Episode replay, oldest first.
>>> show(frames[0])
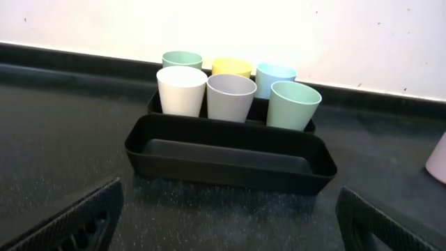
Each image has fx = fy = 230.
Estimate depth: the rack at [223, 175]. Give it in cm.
~26.7 cm

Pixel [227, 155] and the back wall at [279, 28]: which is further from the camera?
the back wall at [279, 28]

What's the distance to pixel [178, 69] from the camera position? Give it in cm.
~36.2 cm

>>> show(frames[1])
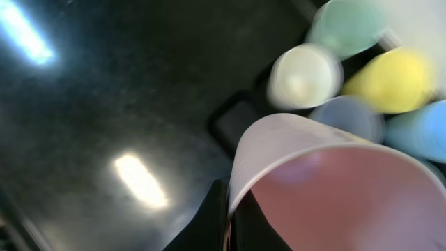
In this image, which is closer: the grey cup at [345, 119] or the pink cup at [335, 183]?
the pink cup

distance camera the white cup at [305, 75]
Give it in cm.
~27.8 cm

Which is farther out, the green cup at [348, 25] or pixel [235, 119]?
pixel [235, 119]

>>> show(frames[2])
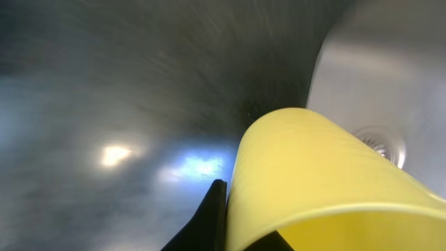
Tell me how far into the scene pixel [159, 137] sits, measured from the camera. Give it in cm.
~18.1 cm

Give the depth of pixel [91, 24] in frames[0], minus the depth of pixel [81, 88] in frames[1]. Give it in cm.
10.6 cm

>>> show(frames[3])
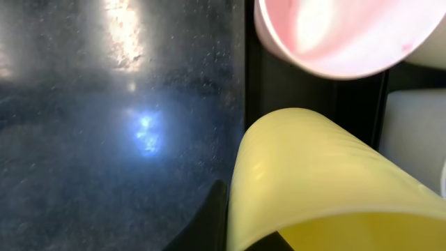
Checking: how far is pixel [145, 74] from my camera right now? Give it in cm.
~17.1 cm

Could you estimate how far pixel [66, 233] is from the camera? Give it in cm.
~19.8 cm

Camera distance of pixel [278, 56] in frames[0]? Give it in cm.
~45.8 cm

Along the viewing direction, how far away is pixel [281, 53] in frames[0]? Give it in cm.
~45.3 cm

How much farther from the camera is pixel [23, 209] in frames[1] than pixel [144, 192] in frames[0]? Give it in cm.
6.1 cm

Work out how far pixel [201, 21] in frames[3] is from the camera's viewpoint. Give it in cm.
~16.5 cm

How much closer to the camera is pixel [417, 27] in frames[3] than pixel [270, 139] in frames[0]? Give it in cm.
23.4 cm

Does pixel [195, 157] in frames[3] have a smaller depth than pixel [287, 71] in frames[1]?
yes

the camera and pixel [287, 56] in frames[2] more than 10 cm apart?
yes

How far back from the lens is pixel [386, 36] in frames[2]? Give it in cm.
~18.5 cm

